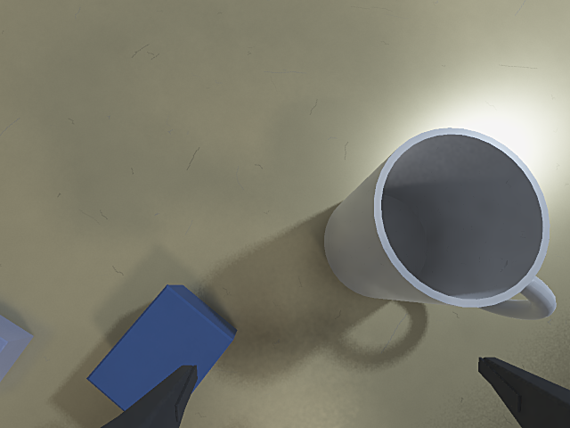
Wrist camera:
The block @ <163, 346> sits seventeen centimetres from the camera.
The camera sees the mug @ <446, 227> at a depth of twenty-one centimetres.
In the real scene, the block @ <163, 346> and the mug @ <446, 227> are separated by eighteen centimetres, point to point.
